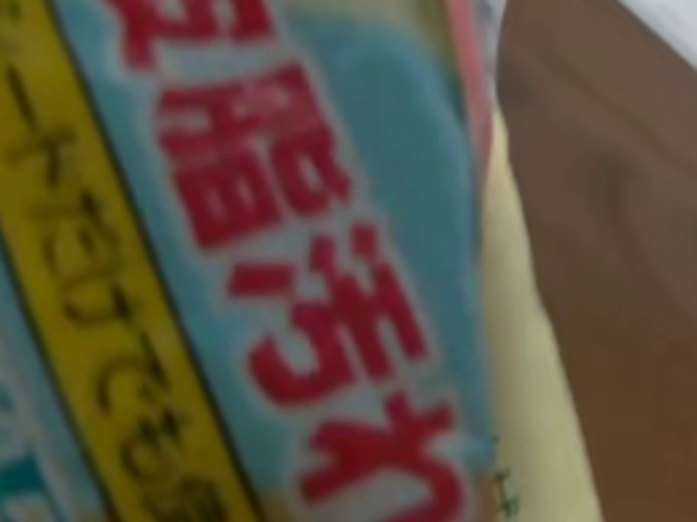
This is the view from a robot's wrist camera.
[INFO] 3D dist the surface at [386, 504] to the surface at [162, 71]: 3.9 cm.
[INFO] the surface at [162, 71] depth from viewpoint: 7.0 cm.
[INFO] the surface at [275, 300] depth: 7.0 cm.
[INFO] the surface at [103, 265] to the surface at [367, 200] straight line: 2.2 cm.
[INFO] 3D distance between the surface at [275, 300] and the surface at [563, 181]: 28.6 cm.
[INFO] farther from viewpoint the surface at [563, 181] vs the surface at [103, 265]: The surface at [563, 181].
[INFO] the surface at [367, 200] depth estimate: 7.4 cm.
